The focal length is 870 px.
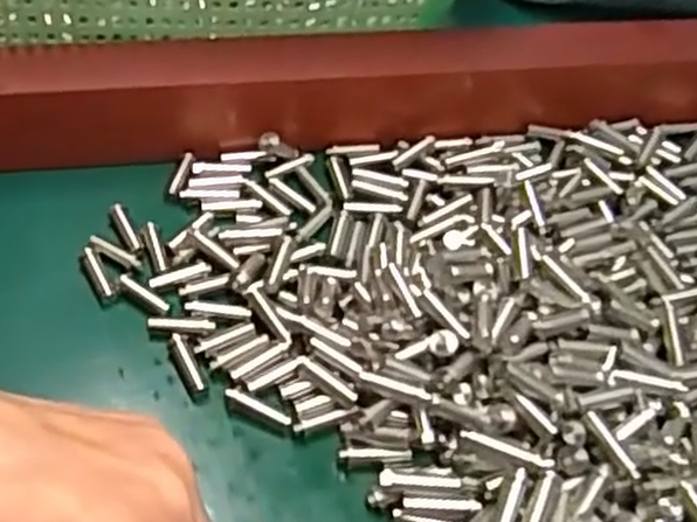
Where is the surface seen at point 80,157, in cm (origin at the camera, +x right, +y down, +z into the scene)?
(-9.8, -3.8, 30.9)

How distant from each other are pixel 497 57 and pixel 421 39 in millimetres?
29

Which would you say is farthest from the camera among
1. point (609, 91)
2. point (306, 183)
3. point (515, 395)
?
point (609, 91)

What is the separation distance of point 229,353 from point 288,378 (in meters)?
0.020

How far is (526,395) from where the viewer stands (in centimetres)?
25.5

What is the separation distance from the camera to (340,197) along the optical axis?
0.317m

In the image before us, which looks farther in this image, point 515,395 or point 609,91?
point 609,91

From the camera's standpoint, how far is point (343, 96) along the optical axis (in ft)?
1.042

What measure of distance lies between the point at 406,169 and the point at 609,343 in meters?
0.096

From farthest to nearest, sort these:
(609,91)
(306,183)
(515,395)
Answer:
(609,91) > (306,183) > (515,395)

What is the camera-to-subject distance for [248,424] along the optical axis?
10.18 inches

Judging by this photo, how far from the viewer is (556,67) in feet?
1.091

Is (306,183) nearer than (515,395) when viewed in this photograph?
No

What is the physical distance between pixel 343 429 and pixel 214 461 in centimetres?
3.9

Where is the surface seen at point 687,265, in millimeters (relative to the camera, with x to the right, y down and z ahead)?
(116, 1, 317)

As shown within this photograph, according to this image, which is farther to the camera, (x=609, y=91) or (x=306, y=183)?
(x=609, y=91)

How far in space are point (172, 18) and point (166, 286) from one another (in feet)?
0.348

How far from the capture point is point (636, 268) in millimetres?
305

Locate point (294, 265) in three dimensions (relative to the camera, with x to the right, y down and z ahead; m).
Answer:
(-0.019, 0.001, 0.294)

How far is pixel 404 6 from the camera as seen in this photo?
0.337 m

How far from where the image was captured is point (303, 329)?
272mm

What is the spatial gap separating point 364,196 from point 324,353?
0.251 feet

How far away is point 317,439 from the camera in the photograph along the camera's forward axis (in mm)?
261
